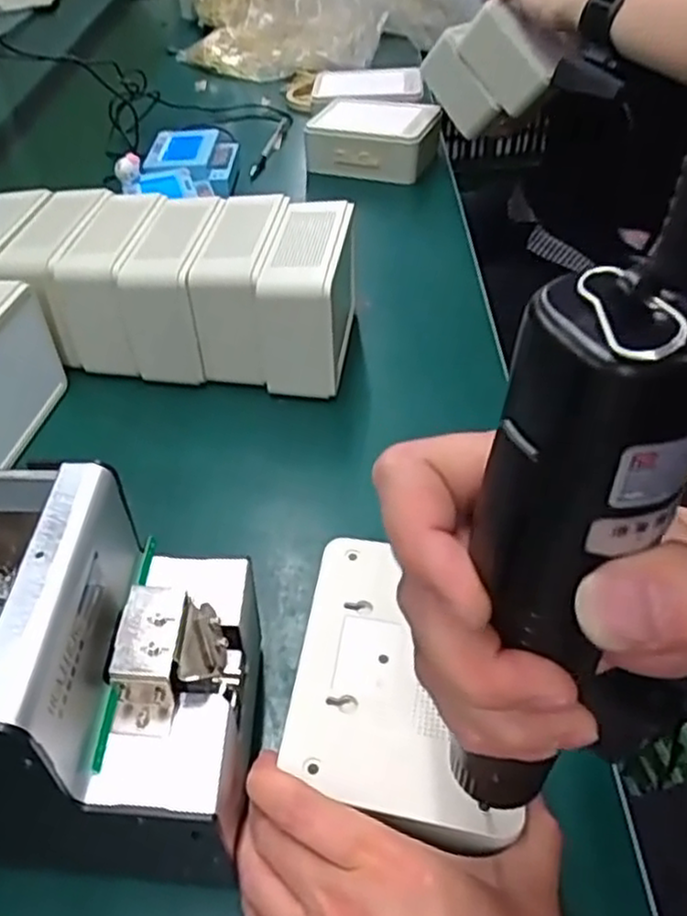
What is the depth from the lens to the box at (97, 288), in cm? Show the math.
Edge pixels: (113, 194), (87, 371)
Real size parallel to the image plane ≈ 15.5 cm
Size in pixels = √((113 - 87)² + (371 - 194)²) = 179 px
Focal length ≈ 720 px
Distance from the camera = focal length · real size / size in pixels = 720 · 15.5 / 179 = 62.3 cm
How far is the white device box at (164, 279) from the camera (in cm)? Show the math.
Edge pixels: (171, 200), (158, 382)
Real size parallel to the image plane ≈ 15.4 cm
Size in pixels = √((171 - 158)² + (382 - 200)²) = 182 px
Distance from the camera = focal length · real size / size in pixels = 720 · 15.4 / 182 = 60.9 cm
